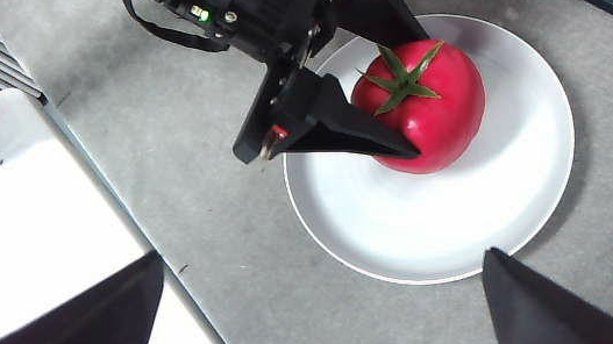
From the hand's current position, the dark green spiky calyx is to the right.
To line the gripper up with the plate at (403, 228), it needs to move 0.050 metres right.
